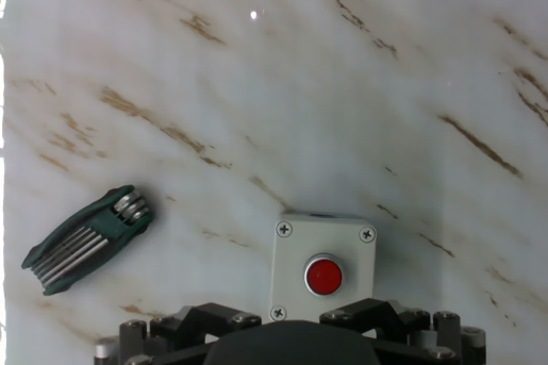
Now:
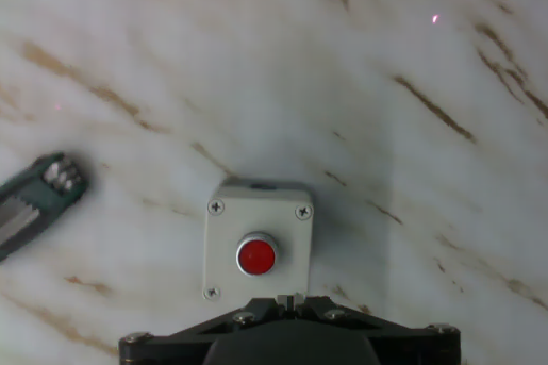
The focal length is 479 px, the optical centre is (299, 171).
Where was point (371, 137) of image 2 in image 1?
[421, 172]
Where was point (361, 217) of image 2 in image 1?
[413, 249]
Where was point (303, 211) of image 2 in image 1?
[367, 234]
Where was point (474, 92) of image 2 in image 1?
[516, 130]
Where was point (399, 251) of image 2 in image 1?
[452, 283]
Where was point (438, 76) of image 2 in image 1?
[483, 115]
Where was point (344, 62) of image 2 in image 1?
[394, 103]
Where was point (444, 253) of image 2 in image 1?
[496, 286]
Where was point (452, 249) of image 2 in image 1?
[504, 281]
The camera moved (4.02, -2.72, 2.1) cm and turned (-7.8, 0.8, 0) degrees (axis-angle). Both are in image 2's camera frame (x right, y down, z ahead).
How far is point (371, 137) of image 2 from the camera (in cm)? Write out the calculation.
In image 1: (421, 172)
Lens distortion: small
With the camera's turn undone = (421, 172) rotated by (7.8, -0.8, 0) degrees = (415, 107)
Disparity in x = 415 - 371 = 44 px
Pixels from centre = 415 - 299 = 116 px
Depth = (focal length · move right - pixels from centre · move ahead) / disparity = (479 · 4.02 - 116 · 2.1) / 44 = (1925.58 - 243.6) / 44 = 1681.98 / 44 = 38.2 cm
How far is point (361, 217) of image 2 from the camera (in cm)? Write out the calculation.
In image 1: (413, 249)
Lens distortion: small
With the camera's turn undone = (413, 249) rotated by (7.8, -0.8, 0) degrees = (405, 183)
Disparity in x = 405 - 361 = 44 px
Pixels from centre = 405 - 299 = 106 px
Depth = (focal length · move right - pixels from centre · move ahead) / disparity = (479 · 4.02 - 106 · 2.1) / 44 = (1925.58 - 222.6) / 44 = 1702.98 / 44 = 38.7 cm
